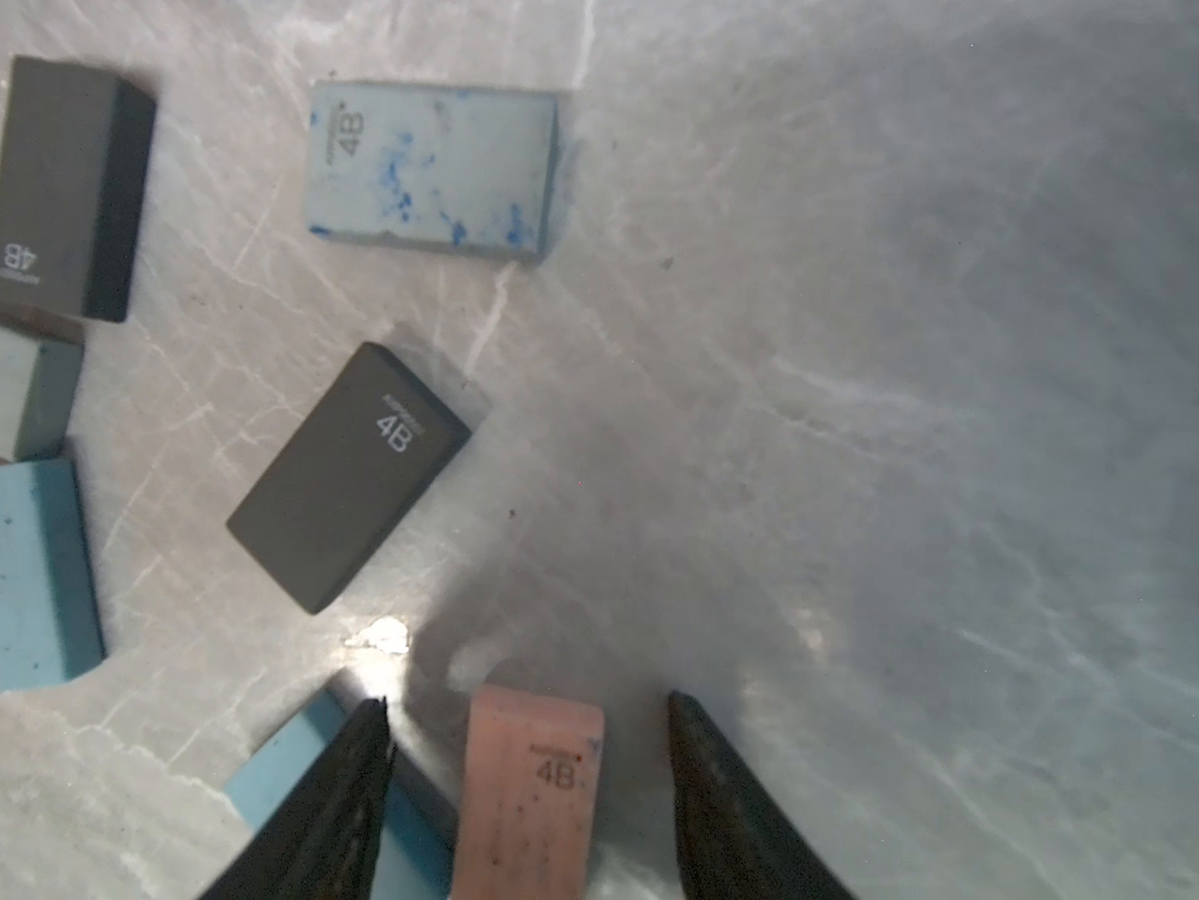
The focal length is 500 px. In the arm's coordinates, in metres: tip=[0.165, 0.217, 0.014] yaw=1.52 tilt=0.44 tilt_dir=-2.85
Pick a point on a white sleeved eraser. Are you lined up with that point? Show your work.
White sleeved eraser: pixel (430, 163)
Where the gripper would land: (529, 727)
Gap right in the image ≈ -0.018 m
Gap up in the image ≈ 0.096 m
Image right, in the arm's axes = (cos(yaw), sin(yaw)) = (cos(1.52), sin(1.52)) = (0.051, 0.999)
Image up, in the arm's axes = (-sin(yaw), cos(yaw)) = (-0.999, 0.051)
Move = gap right · image right + gap up · image up = -0.018 · (0.051, 0.999) + 0.096 · (-0.999, 0.051) = (-0.097, -0.013) m
Target = tip + move = (0.165, 0.217) + (-0.097, -0.013) = (0.068, 0.204) m
Distance to move = √((-0.097)² + (-0.013)²) = 0.098 m
Lined up (within 0.02 m)? 0.098 ≥ 0.02, so no
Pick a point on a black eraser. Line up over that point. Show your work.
Black eraser: pixel (380, 436)
Where the gripper would land: (529, 727)
Gap right in the image ≈ -0.028 m
Gap up in the image ≈ 0.052 m
Image right, in the arm's axes = (cos(yaw), sin(yaw)) = (cos(1.52), sin(1.52)) = (0.051, 0.999)
Image up, in the arm's axes = (-sin(yaw), cos(yaw)) = (-0.999, 0.051)
Move = gap right · image right + gap up · image up = -0.028 · (0.051, 0.999) + 0.052 · (-0.999, 0.051) = (-0.053, -0.025) m
Target = tip + move = (0.165, 0.217) + (-0.053, -0.025) = (0.112, 0.192) m
Distance to move = √((-0.053)² + (-0.025)²) = 0.059 m
Lined up to begin with (within 0.02 m)? 0.059 ≥ 0.02, so no
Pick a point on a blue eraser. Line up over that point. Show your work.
Blue eraser: pixel (10, 517)
Where the gripper would land: (529, 727)
Gap right in the image ≈ -0.109 m
Gap up in the image ≈ 0.035 m
Image right, in the arm's axes = (cos(yaw), sin(yaw)) = (cos(1.52), sin(1.52)) = (0.051, 0.999)
Image up, in the arm's axes = (-sin(yaw), cos(yaw)) = (-0.999, 0.051)
Move = gap right · image right + gap up · image up = -0.109 · (0.051, 0.999) + 0.035 · (-0.999, 0.051) = (-0.041, -0.107) m
Target = tip + move = (0.165, 0.217) + (-0.041, -0.107) = (0.124, 0.110) m
Distance to move = √((-0.041)² + (-0.107)²) = 0.115 m
Lined up to begin with (within 0.02 m)? 0.115 ≥ 0.02, so no
